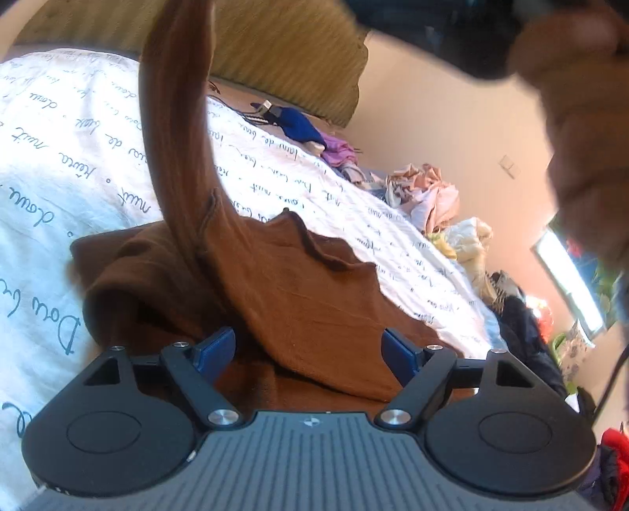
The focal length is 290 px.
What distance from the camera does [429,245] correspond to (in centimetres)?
67.1

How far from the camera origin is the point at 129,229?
7.64 inches

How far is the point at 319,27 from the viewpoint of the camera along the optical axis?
1.017m

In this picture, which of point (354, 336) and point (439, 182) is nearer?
point (354, 336)

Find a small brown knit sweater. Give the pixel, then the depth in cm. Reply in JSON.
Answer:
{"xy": [298, 298], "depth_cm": 27.3}

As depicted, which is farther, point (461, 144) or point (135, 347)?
point (461, 144)

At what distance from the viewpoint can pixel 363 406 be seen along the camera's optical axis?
0.233 meters

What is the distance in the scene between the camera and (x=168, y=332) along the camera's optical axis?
0.159 metres

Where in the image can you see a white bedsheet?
(58,164)

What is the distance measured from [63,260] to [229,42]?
3.433 feet

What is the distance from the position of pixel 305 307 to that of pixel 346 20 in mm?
1490

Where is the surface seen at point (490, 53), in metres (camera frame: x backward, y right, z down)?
(-0.096, 0.090, -0.105)

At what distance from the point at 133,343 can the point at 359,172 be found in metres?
1.005

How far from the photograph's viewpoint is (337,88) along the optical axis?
1597 mm

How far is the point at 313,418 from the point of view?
0.061 meters

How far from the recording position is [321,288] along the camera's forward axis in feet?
1.042

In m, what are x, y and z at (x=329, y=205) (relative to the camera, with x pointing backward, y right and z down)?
(-0.485, 0.033, -0.099)

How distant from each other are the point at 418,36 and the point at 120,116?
330mm

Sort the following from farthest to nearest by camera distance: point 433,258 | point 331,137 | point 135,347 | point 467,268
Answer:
point 331,137, point 467,268, point 433,258, point 135,347
